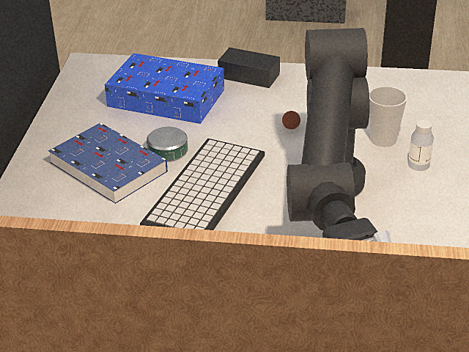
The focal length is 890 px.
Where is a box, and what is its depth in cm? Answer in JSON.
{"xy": [165, 87], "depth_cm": 194.3}
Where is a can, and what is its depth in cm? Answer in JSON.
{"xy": [168, 142], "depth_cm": 181.5}
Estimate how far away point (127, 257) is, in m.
1.05
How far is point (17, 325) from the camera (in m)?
1.15
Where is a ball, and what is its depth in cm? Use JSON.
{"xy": [291, 119], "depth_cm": 188.2}
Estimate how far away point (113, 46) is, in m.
3.84
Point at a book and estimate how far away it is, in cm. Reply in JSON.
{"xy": [108, 162], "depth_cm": 177.0}
